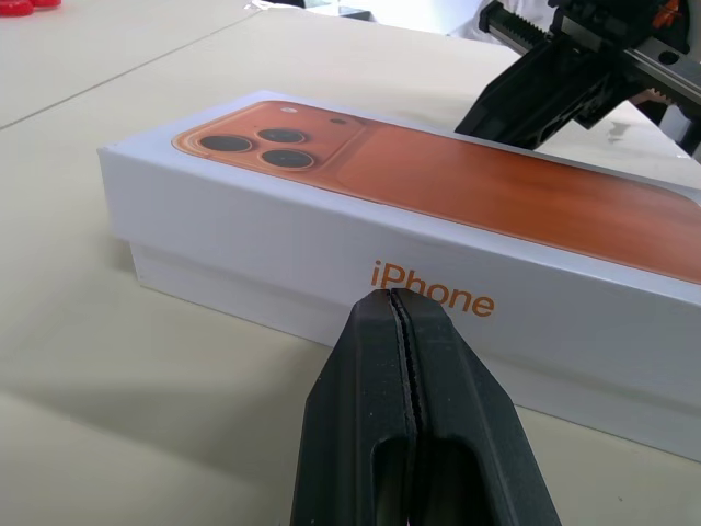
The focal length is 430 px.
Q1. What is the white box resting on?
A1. A pale cream tabletop

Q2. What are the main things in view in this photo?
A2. An iPhone box, a table, black robot grippers, red objects

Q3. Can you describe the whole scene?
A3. A white iPhone box with an orange phone pictured on its lid lies on a pale tabletop. A closed black gripper reaches in from the bottom of the photo, and another black mechanical arm is at the upper right. Part of something red shows at the top left corner.

Q4. distance from camera to the point at 274,233? Report lengths in cm. A rough figure will do.
A4. 11 cm.

Q5. Not the pixel distance, the real one: how far is the point at 426,282 from the point at pixel 220,289? Report lengths in cm. A rough figure will do.
A5. 7 cm.

